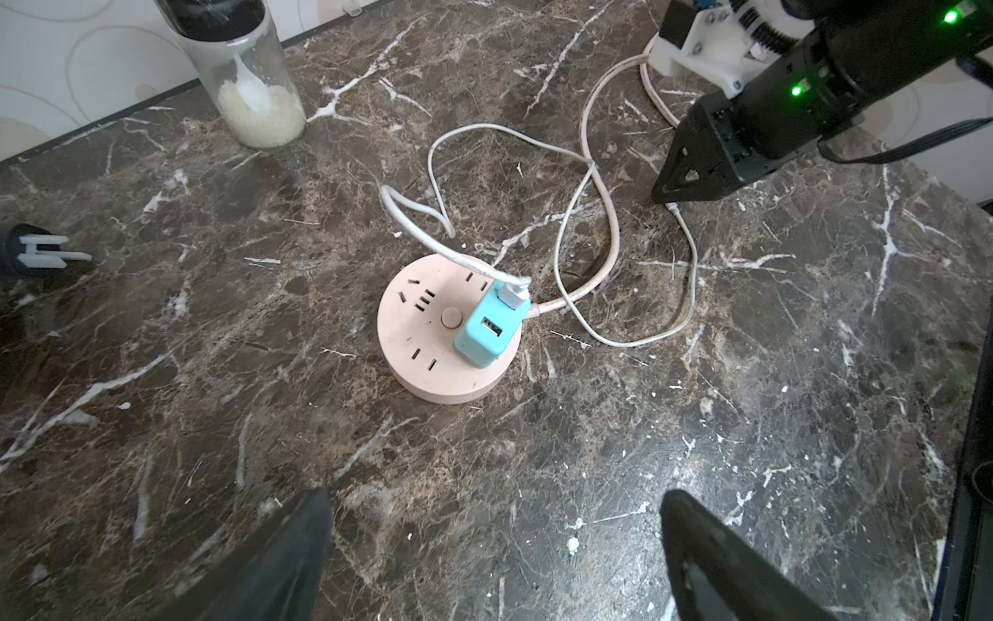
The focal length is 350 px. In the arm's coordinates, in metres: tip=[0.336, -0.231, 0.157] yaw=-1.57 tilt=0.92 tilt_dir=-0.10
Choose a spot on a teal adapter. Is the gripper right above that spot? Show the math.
Teal adapter: pixel (484, 337)
Where the gripper would land: (463, 493)
Error right in the image ≈ 0.005 m
Error up in the image ≈ 0.073 m
Image right, in the arm's axes = (cos(yaw), sin(yaw)) = (cos(-1.57), sin(-1.57)) = (0.001, -1.000)
Image up, in the arm's axes = (-sin(yaw), cos(yaw)) = (1.000, 0.001)
Move = error right * image right + error up * image up = 0.005 * (0.001, -1.000) + 0.073 * (1.000, 0.001) = (0.073, -0.005) m
Goal = tip + move = (0.336, -0.231) + (0.073, -0.005) = (0.409, -0.236) m
Distance to move = sqrt(0.073^2 + (-0.005)^2) = 0.073 m
Lined up (within 0.02 m)? 0.073 >= 0.02, so no
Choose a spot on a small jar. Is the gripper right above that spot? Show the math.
Small jar: pixel (225, 31)
Where the gripper would land: (463, 493)
Error right in the image ≈ -0.172 m
Error up in the image ≈ 0.263 m
Image right, in the arm's axes = (cos(yaw), sin(yaw)) = (cos(-1.57), sin(-1.57)) = (0.001, -1.000)
Image up, in the arm's axes = (-sin(yaw), cos(yaw)) = (1.000, 0.001)
Move = error right * image right + error up * image up = -0.172 * (0.001, -1.000) + 0.263 * (1.000, 0.001) = (0.263, 0.172) m
Goal = tip + move = (0.336, -0.231) + (0.263, 0.172) = (0.599, -0.059) m
Distance to move = sqrt(0.263^2 + 0.172^2) = 0.314 m
Lined up (within 0.02 m)? 0.314 >= 0.02, so no
